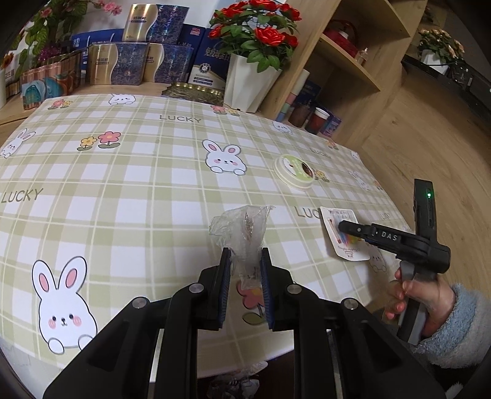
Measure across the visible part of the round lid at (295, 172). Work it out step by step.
Actual span ~ 8.2 cm
Edges: (275, 159), (312, 183)
Span in the image = sqrt((312 - 275)**2 + (183 - 159)**2) = 44 px
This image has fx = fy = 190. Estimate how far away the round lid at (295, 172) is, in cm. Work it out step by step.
Depth = focal length * actual span / span in the image = 190 * 8.2 / 44 = 35.4 cm
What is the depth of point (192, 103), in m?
0.43
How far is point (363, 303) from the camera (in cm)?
21.4
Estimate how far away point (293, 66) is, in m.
0.47
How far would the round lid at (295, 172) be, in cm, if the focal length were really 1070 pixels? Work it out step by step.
Depth = focal length * actual span / span in the image = 1070 * 8.2 / 44 = 199.4 cm
